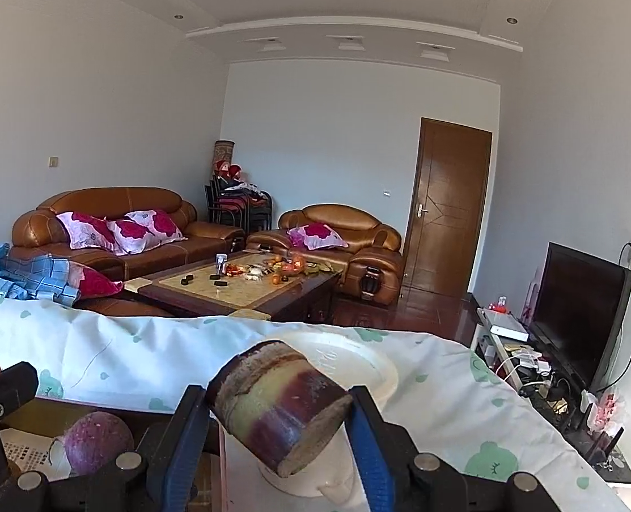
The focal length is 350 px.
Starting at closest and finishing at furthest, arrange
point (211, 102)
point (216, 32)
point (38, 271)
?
1. point (38, 271)
2. point (216, 32)
3. point (211, 102)

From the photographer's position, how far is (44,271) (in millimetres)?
1181

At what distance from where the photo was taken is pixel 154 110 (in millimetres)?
3244

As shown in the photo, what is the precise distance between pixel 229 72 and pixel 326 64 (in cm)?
137.2

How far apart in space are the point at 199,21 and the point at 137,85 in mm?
1069

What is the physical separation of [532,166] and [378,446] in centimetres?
329.3

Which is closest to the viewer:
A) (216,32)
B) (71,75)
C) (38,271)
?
(38,271)

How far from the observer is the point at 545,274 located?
1.57 m

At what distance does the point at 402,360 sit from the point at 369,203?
3.95 meters

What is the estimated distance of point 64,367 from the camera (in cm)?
25.1

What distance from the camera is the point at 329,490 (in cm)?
19.3

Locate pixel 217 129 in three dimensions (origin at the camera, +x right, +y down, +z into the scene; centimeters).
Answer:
(-128.4, -177.0, 442.6)

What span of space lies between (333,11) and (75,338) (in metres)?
3.73

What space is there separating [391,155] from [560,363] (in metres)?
3.36

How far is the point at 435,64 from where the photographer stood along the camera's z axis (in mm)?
3617

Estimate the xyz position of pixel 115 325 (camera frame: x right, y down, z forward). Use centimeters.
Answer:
(-19.6, 6.4, 29.7)

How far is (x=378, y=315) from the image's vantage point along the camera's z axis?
10.142 feet

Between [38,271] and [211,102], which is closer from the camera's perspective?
[38,271]

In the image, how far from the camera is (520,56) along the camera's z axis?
271.1cm

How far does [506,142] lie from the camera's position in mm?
3391

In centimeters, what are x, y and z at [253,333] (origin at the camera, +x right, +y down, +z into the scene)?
(-5.9, 7.4, 32.6)

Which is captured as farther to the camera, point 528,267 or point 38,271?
point 528,267

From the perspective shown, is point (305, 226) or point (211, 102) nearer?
point (305, 226)
